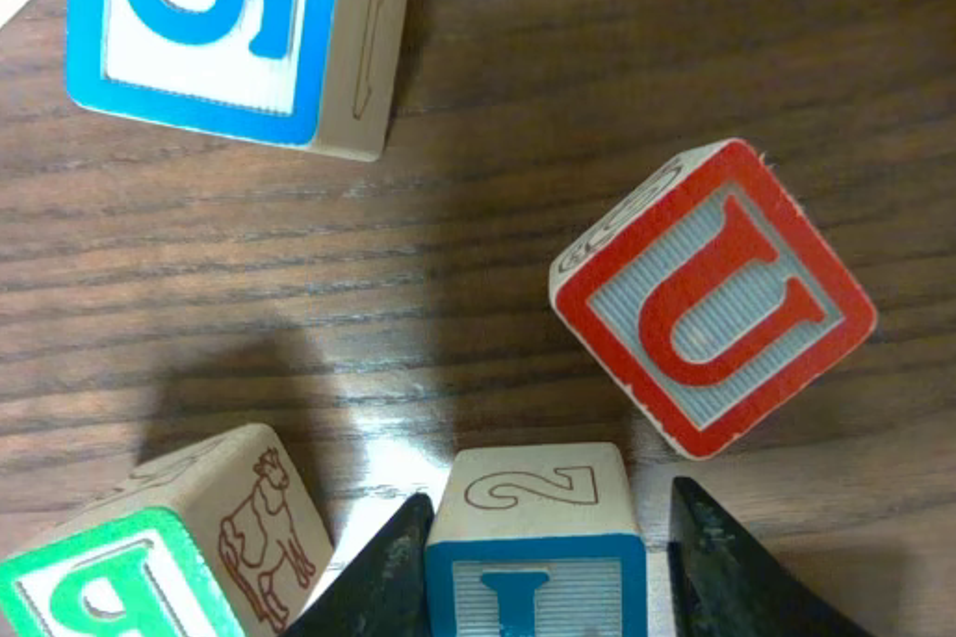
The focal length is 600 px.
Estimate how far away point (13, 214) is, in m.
0.103
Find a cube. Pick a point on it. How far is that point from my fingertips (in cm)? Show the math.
Where the fingertips would meet: pixel (534, 539), depth ≈ 9.5 cm
Cube: pixel (710, 299), depth ≈ 7.3 cm
Ahead = object depth - fingertip depth = 7.3 - 9.5 = -2.2 cm
Right of the fingertips ≈ 2.1 cm
Down from the fingertips ≈ -3.7 cm
Distance = √(ahead² + right² + down²) = √((-2.2)² + 2.1² + (-3.7)²) = 4.8 cm
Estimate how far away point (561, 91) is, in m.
0.098
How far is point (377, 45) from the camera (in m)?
0.085
